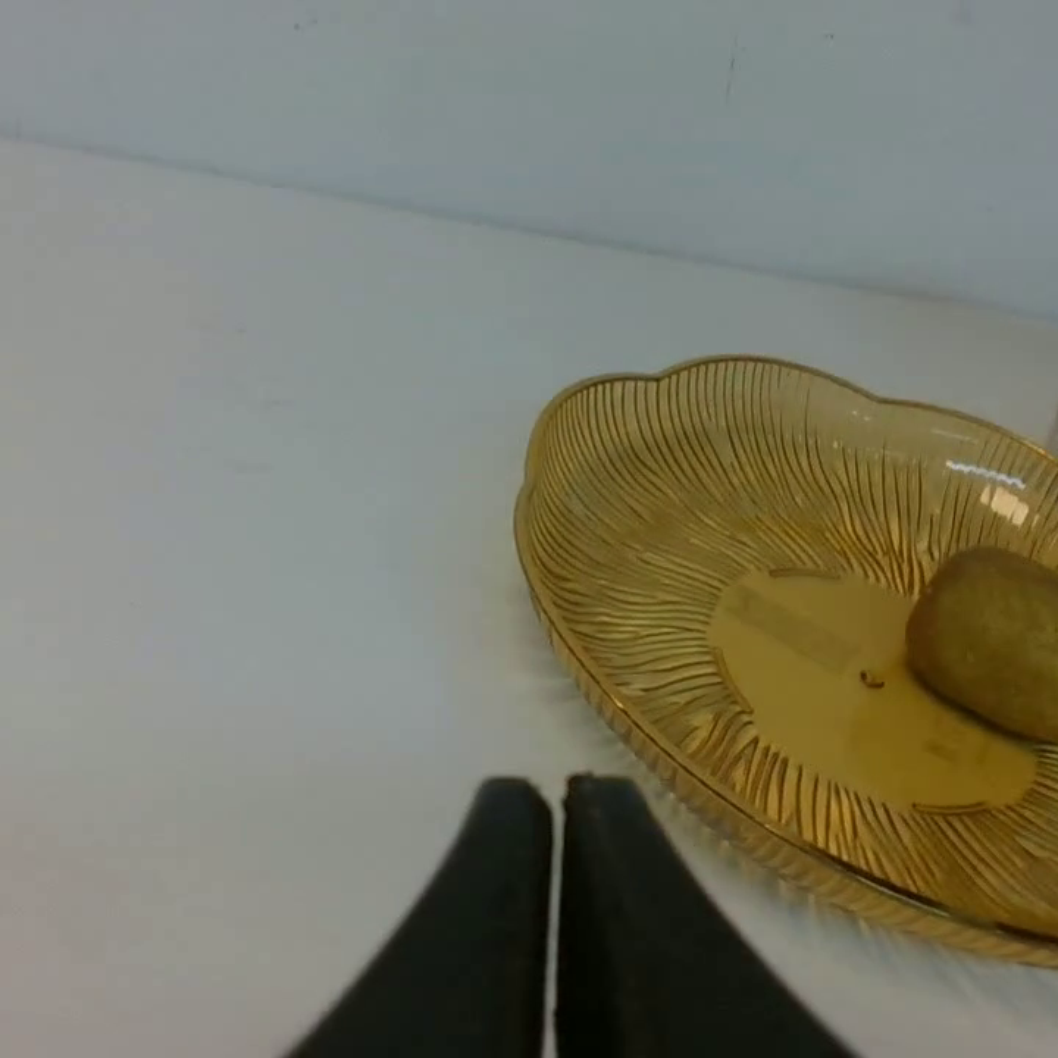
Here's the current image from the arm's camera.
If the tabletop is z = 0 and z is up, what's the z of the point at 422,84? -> 2 in.
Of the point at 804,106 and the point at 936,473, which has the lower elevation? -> The point at 936,473.
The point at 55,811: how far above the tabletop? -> 0 in.
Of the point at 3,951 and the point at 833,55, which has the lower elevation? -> The point at 3,951.
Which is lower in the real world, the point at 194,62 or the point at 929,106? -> The point at 194,62.
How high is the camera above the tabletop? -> 10 in.
